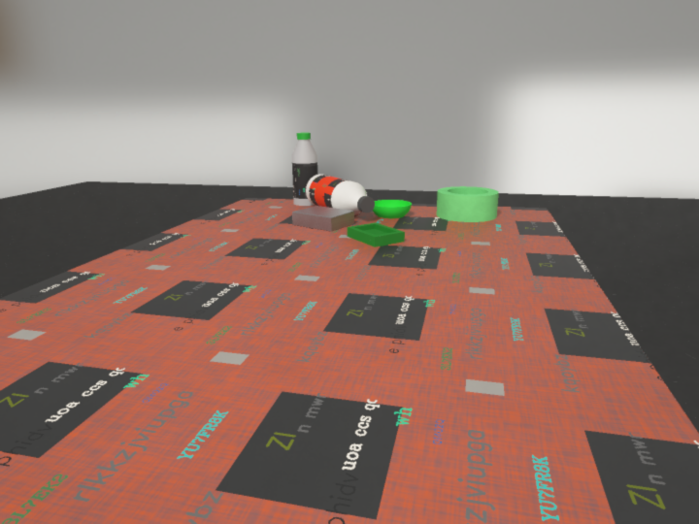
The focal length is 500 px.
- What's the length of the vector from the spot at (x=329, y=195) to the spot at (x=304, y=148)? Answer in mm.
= 158
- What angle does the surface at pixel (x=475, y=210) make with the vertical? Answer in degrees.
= 0
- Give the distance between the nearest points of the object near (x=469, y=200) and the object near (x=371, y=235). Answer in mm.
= 163
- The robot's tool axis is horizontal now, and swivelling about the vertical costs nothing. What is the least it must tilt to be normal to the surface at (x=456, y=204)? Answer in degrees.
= 0
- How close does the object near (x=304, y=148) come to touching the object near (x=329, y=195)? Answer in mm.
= 17
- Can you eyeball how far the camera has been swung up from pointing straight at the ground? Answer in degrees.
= 73
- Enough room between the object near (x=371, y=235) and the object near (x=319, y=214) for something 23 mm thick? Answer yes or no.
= Yes.
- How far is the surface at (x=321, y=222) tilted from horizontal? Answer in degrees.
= 90
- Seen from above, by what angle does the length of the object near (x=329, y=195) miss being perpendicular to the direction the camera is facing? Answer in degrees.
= 61
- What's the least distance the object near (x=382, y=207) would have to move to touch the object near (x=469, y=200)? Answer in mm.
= 50
